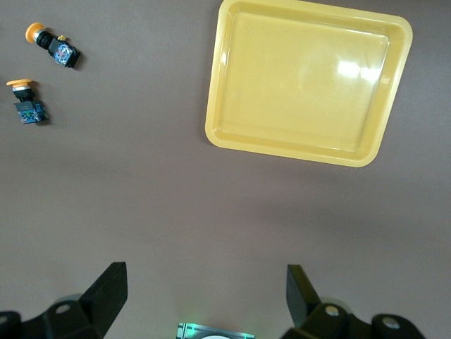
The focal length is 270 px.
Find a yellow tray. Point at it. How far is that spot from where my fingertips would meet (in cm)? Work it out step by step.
Where the fingertips would meet: pixel (209, 270), depth ≈ 16.4 cm
Yellow tray: pixel (306, 73), depth ≈ 50.6 cm
Ahead = object depth - fingertip depth = 50.6 - 16.4 = 34.2 cm
Right of the fingertips ≈ 15.8 cm
Down from the fingertips ≈ -24.0 cm
Straight-line distance = √(ahead² + right² + down²) = √(34.2² + 15.8² + (-24.0)²) = 44.7 cm
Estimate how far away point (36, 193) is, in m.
0.59
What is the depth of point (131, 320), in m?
0.68
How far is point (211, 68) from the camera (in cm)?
50.8
